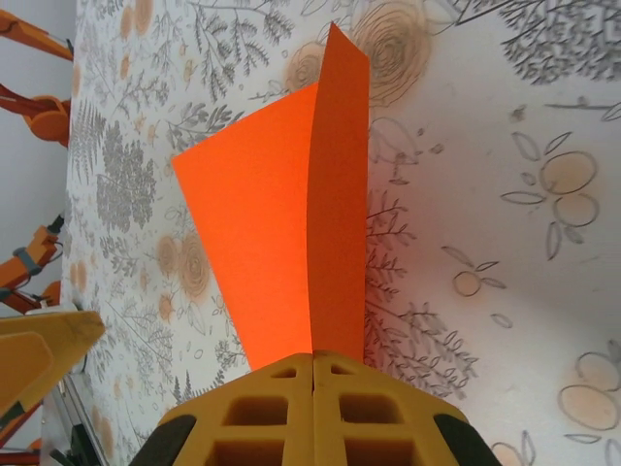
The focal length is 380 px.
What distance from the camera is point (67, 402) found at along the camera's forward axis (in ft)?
1.656

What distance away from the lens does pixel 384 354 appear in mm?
144

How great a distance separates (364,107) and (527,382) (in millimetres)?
94

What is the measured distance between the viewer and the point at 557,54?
0.103 meters

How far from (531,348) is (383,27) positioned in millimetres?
121

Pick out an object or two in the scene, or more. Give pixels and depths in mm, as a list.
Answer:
- paper plane (291, 223): 123 mm

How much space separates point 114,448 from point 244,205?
368 millimetres

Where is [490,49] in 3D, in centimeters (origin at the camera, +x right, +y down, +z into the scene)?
(5.5, -5.6, 11.6)

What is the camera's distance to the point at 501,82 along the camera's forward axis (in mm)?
113

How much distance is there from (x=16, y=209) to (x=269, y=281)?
570mm

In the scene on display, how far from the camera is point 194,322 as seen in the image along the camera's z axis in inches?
9.89

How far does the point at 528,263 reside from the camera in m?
0.109

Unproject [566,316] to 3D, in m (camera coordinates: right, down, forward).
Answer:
(0.069, 0.023, 0.102)

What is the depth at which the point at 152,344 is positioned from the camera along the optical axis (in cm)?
30.2

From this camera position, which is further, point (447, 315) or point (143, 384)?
point (143, 384)

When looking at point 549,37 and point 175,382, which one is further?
point 175,382

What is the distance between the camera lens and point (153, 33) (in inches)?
11.68

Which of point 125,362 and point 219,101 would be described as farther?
point 125,362
